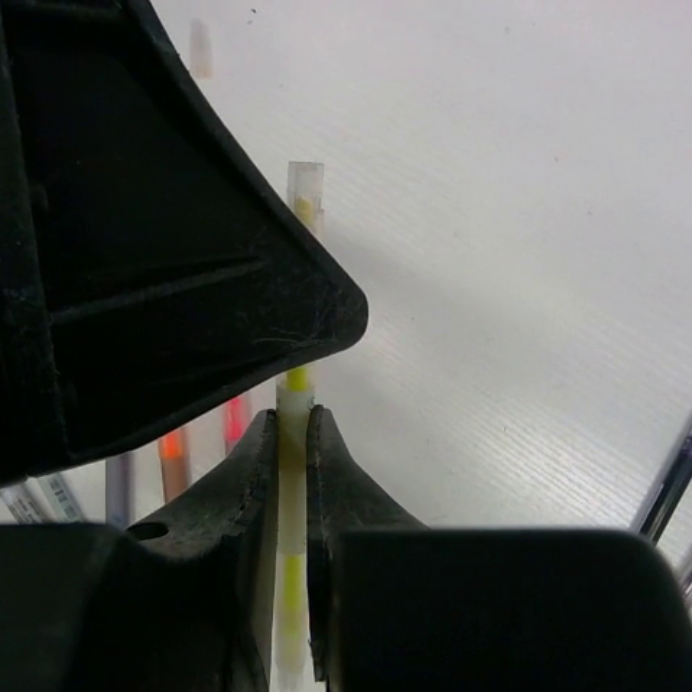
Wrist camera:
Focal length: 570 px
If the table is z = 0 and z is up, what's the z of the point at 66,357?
It's 0.210 meters up.
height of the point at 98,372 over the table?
It's 0.203 meters up.
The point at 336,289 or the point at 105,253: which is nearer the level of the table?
It's the point at 336,289.
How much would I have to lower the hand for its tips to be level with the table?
I'd estimate 0.145 meters.
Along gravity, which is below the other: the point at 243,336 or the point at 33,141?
It's the point at 243,336.
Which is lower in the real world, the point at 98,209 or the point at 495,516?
The point at 495,516 is lower.
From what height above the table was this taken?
It's 0.293 meters up.
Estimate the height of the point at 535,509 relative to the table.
Its height is 0.000 meters.
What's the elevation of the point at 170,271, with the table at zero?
It's 0.200 meters up.
